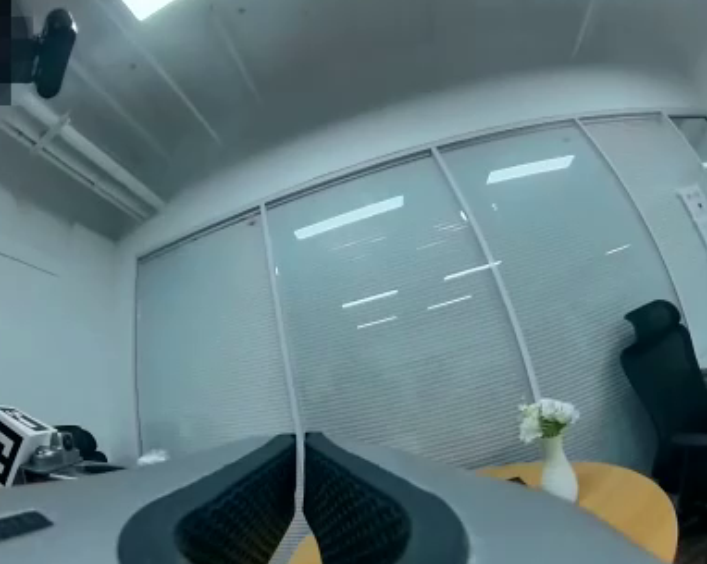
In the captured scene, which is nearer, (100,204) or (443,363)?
(443,363)

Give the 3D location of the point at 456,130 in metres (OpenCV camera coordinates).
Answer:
(0.670, -0.951, 1.661)

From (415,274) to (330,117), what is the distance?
1.288m

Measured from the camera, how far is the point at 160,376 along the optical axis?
140.6 centimetres

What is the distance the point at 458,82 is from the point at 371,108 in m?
0.685

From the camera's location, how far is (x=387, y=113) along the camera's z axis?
1.778 metres

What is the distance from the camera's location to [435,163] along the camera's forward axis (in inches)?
63.21

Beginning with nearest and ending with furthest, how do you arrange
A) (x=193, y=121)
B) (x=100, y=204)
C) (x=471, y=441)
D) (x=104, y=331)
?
1. (x=471, y=441)
2. (x=104, y=331)
3. (x=100, y=204)
4. (x=193, y=121)

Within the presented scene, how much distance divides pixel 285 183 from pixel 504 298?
140.1cm

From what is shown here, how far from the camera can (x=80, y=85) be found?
49.20 inches

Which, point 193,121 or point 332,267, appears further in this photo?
point 193,121

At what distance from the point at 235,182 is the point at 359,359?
4.742 feet

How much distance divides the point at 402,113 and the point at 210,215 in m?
1.475

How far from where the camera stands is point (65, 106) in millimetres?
1273

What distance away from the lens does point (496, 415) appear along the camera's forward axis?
1149mm

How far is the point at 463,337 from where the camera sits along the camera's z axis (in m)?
1.281

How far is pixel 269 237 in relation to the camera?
1602 mm

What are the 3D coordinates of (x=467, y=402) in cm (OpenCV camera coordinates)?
(52.7, 53.0, 118.8)

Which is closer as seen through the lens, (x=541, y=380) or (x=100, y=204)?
(x=541, y=380)

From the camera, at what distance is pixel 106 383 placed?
1.362 metres

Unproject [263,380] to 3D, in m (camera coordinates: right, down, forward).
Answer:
(-0.451, 0.508, 1.330)

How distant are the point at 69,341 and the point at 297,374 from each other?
1511 mm

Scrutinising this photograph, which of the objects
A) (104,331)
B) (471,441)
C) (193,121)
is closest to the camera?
(471,441)
